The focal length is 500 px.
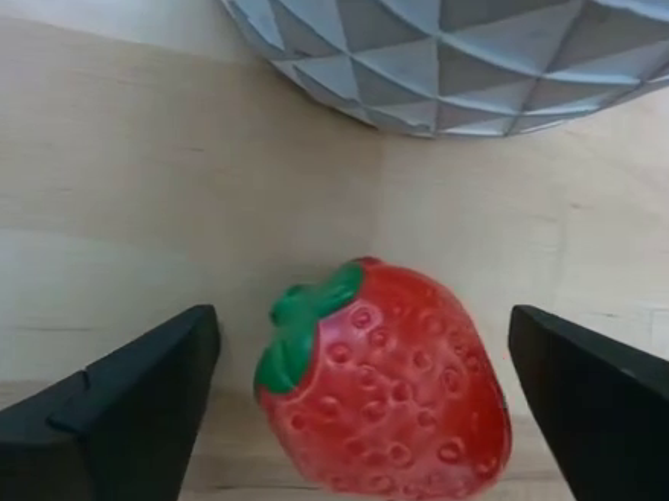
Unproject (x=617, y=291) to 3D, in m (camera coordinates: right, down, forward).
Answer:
(0.076, 0.011, 0.133)

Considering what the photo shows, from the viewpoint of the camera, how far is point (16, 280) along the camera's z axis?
99mm

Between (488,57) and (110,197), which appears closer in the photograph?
(488,57)

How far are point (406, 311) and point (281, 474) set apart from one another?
5.6cm

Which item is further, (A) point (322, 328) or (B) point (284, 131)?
(B) point (284, 131)

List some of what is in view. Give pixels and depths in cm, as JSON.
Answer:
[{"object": "red toy strawberry", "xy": [387, 373], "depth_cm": 7.9}, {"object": "white plant pot", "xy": [514, 38], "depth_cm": 6.0}]

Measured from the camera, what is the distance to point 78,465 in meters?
0.06

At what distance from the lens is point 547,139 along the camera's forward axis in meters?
0.13

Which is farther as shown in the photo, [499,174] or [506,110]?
[499,174]

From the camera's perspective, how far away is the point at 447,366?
0.08m

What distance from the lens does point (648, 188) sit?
5.32 inches

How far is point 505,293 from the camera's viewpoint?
0.12 m

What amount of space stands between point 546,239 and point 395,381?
7.0 centimetres

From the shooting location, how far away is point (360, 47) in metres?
0.08

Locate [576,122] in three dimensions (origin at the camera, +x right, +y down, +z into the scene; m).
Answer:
(0.064, -0.034, 0.130)

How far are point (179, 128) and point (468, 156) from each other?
69mm

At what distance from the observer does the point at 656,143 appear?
13.6 cm

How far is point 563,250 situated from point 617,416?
0.197ft
